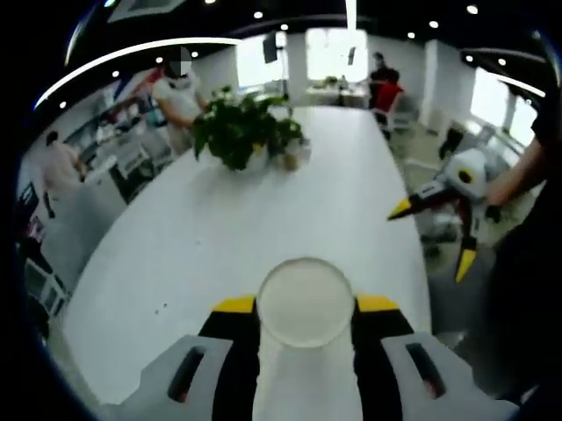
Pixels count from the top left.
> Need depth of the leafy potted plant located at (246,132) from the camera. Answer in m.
0.51 m
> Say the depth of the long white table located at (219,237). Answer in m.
0.47 m
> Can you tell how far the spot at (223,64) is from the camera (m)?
3.85 m
